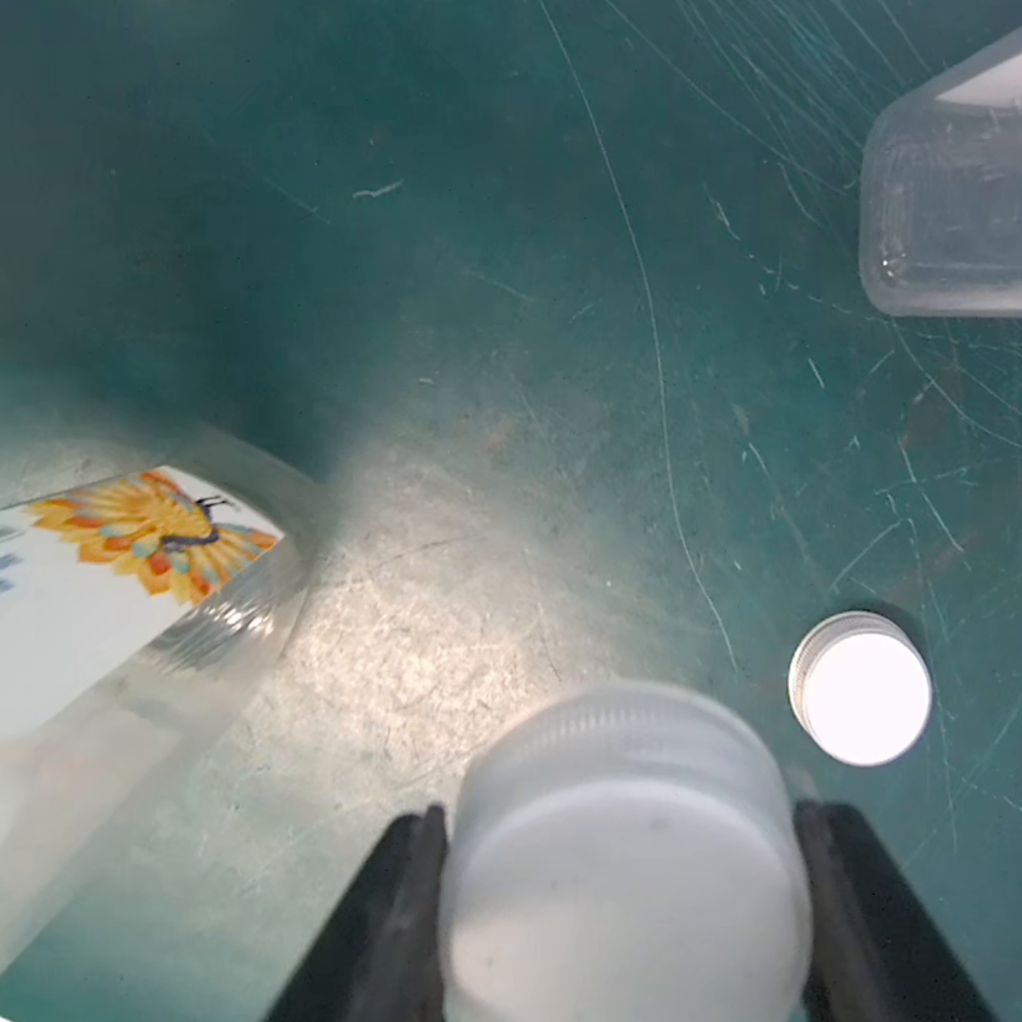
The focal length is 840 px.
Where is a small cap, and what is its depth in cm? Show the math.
Position in the image: (857, 686)
Endpoints: (807, 633), (916, 742)
Size in the image = sqrt((916 - 807)**2 + (742 - 633)**2) = 154 px
True size ~ 4.5 cm
Distance from the camera = focal length * true size / size in the image = 840 * 4.5 / 154 = 24.5 cm
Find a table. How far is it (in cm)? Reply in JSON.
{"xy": [302, 137], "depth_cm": 24.0}
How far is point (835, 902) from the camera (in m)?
0.079
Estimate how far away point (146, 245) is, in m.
0.239
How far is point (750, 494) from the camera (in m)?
0.256
